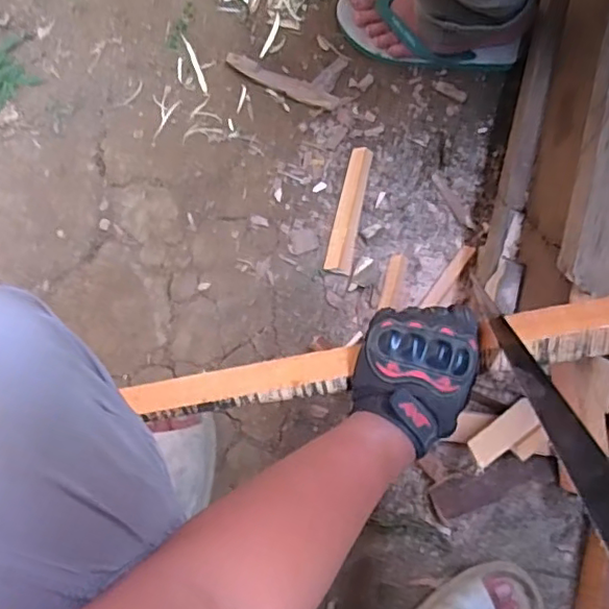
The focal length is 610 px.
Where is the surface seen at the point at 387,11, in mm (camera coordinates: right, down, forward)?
(114, -403, 834)

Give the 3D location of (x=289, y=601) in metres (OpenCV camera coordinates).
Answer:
(-0.008, 0.162, 0.331)

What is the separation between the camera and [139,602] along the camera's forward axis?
28.1 centimetres

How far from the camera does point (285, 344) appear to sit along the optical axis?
78.4 centimetres

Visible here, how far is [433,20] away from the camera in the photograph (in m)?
0.74

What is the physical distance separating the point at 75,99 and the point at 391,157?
1.500 ft

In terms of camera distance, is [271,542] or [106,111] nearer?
[271,542]

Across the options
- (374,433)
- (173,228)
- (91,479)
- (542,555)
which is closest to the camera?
(91,479)

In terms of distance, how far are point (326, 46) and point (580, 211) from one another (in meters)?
0.46

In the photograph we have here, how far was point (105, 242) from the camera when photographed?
0.82m

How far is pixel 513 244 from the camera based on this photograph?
721mm

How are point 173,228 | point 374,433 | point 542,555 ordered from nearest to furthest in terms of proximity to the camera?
point 374,433 → point 542,555 → point 173,228

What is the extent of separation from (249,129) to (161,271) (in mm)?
239

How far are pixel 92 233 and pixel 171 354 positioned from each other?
20.0cm

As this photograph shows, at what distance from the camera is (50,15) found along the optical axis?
89.9 cm

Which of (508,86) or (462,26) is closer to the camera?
(462,26)

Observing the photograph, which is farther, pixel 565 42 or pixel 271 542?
pixel 565 42

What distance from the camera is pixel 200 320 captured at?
0.79 metres

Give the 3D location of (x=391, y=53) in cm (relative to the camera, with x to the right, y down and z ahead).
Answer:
(12.2, -35.2, 84.9)

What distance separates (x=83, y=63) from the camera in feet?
2.90

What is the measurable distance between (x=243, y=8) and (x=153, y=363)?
0.53m

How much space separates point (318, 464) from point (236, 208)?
1.639ft

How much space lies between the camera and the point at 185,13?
0.88m
